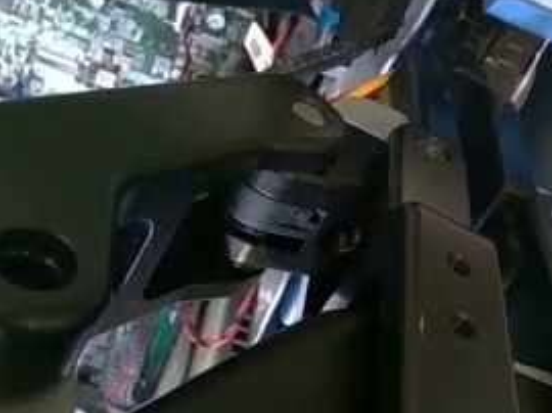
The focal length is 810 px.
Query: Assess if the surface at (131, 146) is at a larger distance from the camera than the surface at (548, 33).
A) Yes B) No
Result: B
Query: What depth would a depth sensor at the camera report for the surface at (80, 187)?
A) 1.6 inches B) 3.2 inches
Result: B
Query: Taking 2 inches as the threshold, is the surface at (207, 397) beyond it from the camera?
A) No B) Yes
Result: B
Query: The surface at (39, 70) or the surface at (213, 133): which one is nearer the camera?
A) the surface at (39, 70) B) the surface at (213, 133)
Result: B
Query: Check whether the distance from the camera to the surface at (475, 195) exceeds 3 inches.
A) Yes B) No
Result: A
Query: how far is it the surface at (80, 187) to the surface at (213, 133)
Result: 0.8 inches
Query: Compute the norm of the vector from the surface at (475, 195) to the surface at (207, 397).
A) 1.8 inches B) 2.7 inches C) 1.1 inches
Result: B
